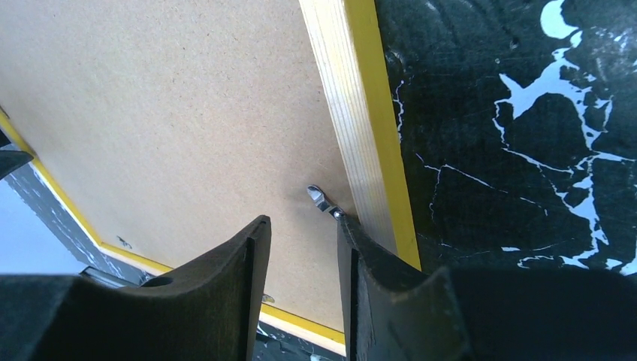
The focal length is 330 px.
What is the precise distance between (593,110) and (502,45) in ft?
0.10

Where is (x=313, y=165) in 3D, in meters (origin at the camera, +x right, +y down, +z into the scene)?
(-0.002, -0.008, 0.149)

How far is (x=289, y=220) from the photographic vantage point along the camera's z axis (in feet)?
0.59

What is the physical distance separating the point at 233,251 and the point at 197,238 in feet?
0.58

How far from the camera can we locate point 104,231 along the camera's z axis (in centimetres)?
39.2

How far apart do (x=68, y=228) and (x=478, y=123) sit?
66.6cm

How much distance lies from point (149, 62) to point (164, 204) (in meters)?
0.12

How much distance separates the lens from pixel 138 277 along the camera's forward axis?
0.49 m

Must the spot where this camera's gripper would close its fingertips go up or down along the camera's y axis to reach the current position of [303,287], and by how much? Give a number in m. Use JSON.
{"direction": "down", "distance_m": 0.051}

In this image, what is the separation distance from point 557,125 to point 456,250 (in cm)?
6.6

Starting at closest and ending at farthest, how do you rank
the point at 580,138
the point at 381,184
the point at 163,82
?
the point at 580,138, the point at 381,184, the point at 163,82

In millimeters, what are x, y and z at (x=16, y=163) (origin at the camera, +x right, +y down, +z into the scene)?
(-325, -22, 345)

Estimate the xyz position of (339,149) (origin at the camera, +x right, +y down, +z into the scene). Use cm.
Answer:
(0.8, -1.4, 13.6)

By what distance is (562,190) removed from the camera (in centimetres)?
10.6

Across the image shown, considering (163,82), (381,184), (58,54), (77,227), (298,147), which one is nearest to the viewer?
(381,184)

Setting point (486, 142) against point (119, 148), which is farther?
point (119, 148)

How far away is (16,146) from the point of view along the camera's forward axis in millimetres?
356

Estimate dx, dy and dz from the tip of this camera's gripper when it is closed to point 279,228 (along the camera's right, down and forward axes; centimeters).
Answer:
(-1.6, 0.8, 4.1)

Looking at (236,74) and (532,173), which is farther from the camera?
(236,74)

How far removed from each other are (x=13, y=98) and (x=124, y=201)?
0.14 meters

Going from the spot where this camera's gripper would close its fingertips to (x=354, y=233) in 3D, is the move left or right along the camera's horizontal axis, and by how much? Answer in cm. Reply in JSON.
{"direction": "right", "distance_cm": 2.0}

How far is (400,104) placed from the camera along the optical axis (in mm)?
118

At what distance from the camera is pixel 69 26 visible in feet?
0.62

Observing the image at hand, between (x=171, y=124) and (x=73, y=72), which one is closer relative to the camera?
(x=171, y=124)

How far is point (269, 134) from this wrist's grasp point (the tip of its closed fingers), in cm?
4.4

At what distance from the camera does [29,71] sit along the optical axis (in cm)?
24.8

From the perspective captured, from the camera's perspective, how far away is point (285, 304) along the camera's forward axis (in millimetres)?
242
